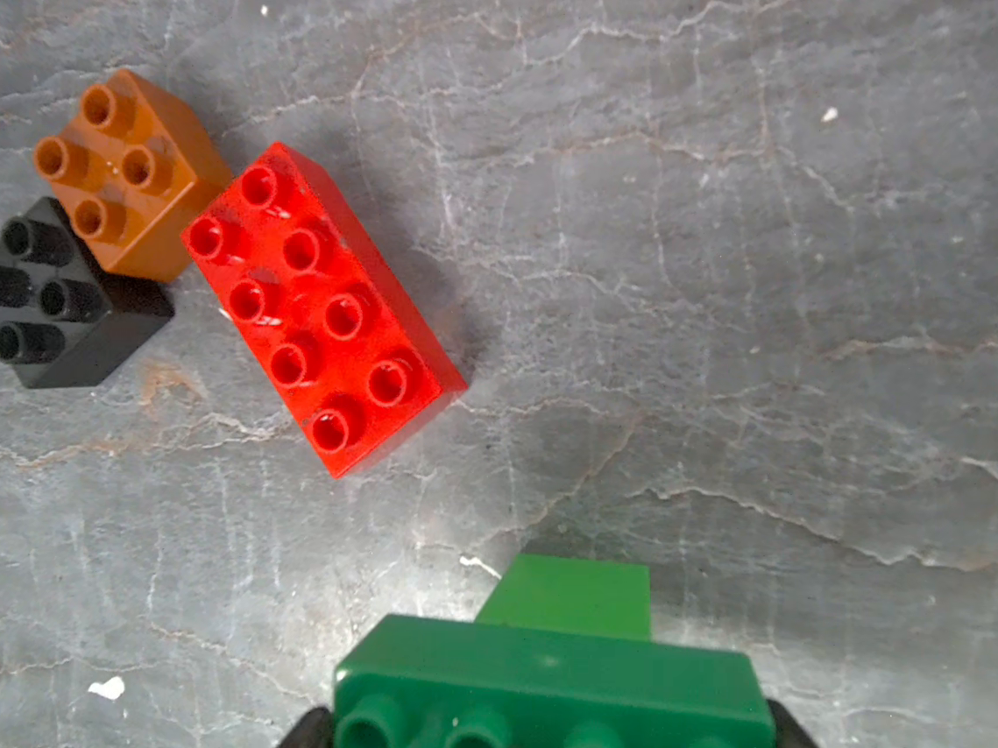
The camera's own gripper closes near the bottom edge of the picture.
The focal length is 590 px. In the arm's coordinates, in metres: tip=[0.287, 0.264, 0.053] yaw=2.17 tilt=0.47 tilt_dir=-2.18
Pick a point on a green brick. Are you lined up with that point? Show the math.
Green brick: at (475, 711)
Going straight down, the gripper lands at: (546, 733)
Error right in the image ≈ -0.008 m
Error up in the image ≈ 0.010 m
Image right, in the arm's axes = (cos(yaw), sin(yaw)) = (cos(2.17), sin(2.17)) = (-0.564, 0.826)
Image up, in the arm's axes = (-sin(yaw), cos(yaw)) = (-0.826, -0.564)
Move = error right × image right + error up × image up = -0.008 × (-0.564, 0.826) + 0.010 × (-0.826, -0.564) = (-0.004, -0.012) m
Target = tip + move = (0.287, 0.264) + (-0.004, -0.012) = (0.283, 0.252) m
Length of the move = √((-0.004)² + (-0.012)²) = 0.013 m
Lined up (within 0.02 m)? 0.013 < 0.02, so yes
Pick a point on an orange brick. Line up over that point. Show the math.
Orange brick: at (130, 167)
Going straight down, the gripper lands at: (546, 733)
Error right in the image ≈ -0.100 m
Error up in the image ≈ 0.097 m
Image right, in the arm's axes = (cos(yaw), sin(yaw)) = (cos(2.17), sin(2.17)) = (-0.564, 0.826)
Image up, in the arm's axes = (-sin(yaw), cos(yaw)) = (-0.826, -0.564)
Move = error right × image right + error up × image up = -0.100 × (-0.564, 0.826) + 0.097 × (-0.826, -0.564) = (-0.024, -0.137) m
Target = tip + move = (0.287, 0.264) + (-0.024, -0.137) = (0.263, 0.127) m
Length of the move = √((-0.024)² + (-0.137)²) = 0.139 m
Lined up before the move (within 0.02 m)? 0.139 ≥ 0.02, so no
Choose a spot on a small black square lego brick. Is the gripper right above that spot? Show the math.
Small black square lego brick: at (72, 317)
Going straight down, the gripper lands at: (546, 733)
Error right in the image ≈ -0.117 m
Error up in the image ≈ 0.066 m
Image right, in the arm's axes = (cos(yaw), sin(yaw)) = (cos(2.17), sin(2.17)) = (-0.564, 0.826)
Image up, in the arm's axes = (-sin(yaw), cos(yaw)) = (-0.826, -0.564)
Move = error right × image right + error up × image up = -0.117 × (-0.564, 0.826) + 0.066 × (-0.826, -0.564) = (0.011, -0.134) m
Target = tip + move = (0.287, 0.264) + (0.011, -0.134) = (0.298, 0.130) m
Length of the move = √(0.011² + (-0.134)²) = 0.134 m
Lined up (within 0.02 m)? 0.134 ≥ 0.02, so no
